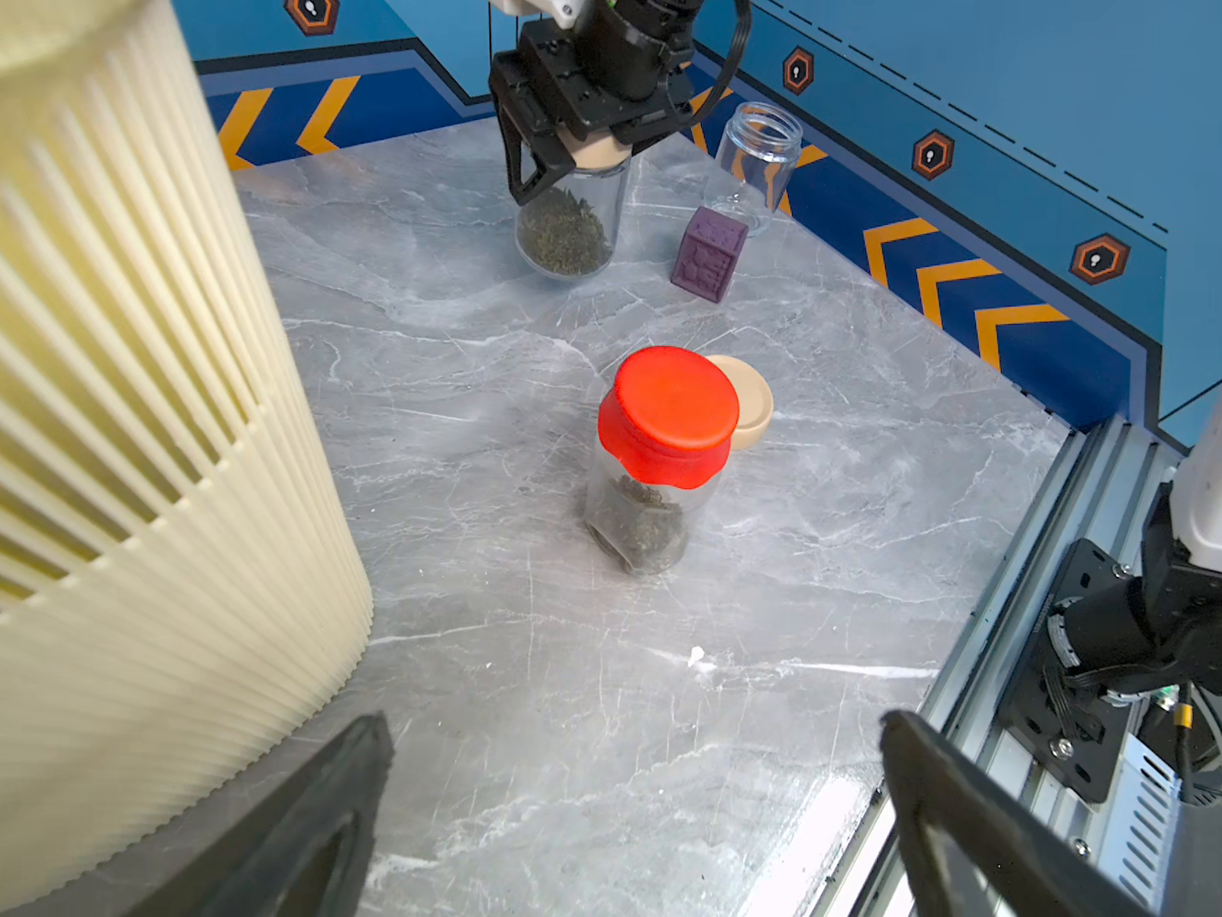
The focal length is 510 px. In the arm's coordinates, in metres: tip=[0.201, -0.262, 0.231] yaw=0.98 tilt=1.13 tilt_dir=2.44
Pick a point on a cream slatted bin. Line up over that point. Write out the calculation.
Cream slatted bin: at (120, 396)
Where the gripper would land: (549, 820)
Gap right in the picture: about -0.100 m
Gap up in the picture: about 0.047 m
Picture right, in the arm's axes = (cos(yaw), sin(yaw)) = (cos(0.98), sin(0.98)) = (0.557, 0.830)
Picture up, in the arm's axes = (-sin(yaw), cos(yaw)) = (-0.830, 0.557)
Move = gap right * picture right + gap up * picture up = -0.100 * (0.557, 0.830) + 0.047 * (-0.830, 0.557) = (-0.095, -0.057) m
Target = tip + move = (0.201, -0.262) + (-0.095, -0.057) = (0.106, -0.319) m
Length of the move = sqrt((-0.095)^2 + (-0.057)^2) = 0.111 m
Lined up already (within 0.02 m)? 0.111 >= 0.02, so no
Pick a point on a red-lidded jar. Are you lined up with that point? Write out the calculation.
Red-lidded jar: at (656, 461)
Where the gripper would land: (549, 820)
Gap right in the picture: about 0.029 m
Gap up in the picture: about 0.128 m
Picture right, in the arm's axes = (cos(yaw), sin(yaw)) = (cos(0.98), sin(0.98)) = (0.557, 0.830)
Picture up, in the arm's axes = (-sin(yaw), cos(yaw)) = (-0.830, 0.557)
Move = gap right * picture right + gap up * picture up = 0.029 * (0.557, 0.830) + 0.128 * (-0.830, 0.557) = (-0.090, 0.095) m
Target = tip + move = (0.201, -0.262) + (-0.090, 0.095) = (0.111, -0.167) m
Length of the move = sqrt((-0.090)^2 + 0.095^2) = 0.131 m
Lined up (within 0.02 m)? 0.131 >= 0.02, so no
